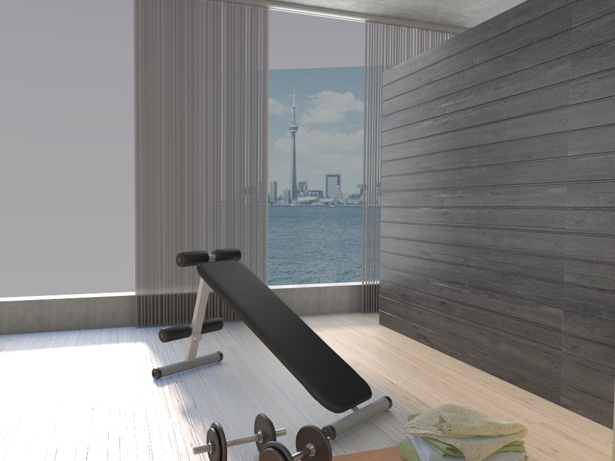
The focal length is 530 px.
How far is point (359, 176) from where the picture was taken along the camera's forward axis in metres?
33.6

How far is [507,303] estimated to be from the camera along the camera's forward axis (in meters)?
3.07

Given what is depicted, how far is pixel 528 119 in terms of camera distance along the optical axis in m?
2.90

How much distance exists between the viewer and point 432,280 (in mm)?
3807

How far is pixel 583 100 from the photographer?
2566mm

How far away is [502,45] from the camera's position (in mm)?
3099

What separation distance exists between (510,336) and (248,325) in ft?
4.96

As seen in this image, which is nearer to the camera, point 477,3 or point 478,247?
point 478,247

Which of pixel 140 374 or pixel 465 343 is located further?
pixel 465 343

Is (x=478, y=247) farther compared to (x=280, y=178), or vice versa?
(x=280, y=178)

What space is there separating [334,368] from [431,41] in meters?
3.73

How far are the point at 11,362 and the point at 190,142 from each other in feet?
6.86

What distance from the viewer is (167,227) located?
439 cm

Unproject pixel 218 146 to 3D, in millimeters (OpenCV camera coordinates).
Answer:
(-748, -713, 4500)

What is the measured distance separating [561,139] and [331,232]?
3140 centimetres

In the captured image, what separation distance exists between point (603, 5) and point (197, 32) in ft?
10.0

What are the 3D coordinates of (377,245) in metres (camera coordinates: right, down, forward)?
(0.66, 0.15, 5.05)

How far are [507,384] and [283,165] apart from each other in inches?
1257

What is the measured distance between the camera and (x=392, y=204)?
4342 millimetres

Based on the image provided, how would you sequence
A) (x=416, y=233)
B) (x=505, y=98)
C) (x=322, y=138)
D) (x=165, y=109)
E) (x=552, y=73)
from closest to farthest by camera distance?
(x=552, y=73)
(x=505, y=98)
(x=416, y=233)
(x=165, y=109)
(x=322, y=138)

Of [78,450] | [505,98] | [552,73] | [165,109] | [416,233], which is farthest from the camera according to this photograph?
[165,109]

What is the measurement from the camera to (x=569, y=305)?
2656 mm

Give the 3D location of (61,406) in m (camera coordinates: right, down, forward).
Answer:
(-1.23, 0.88, 2.66)
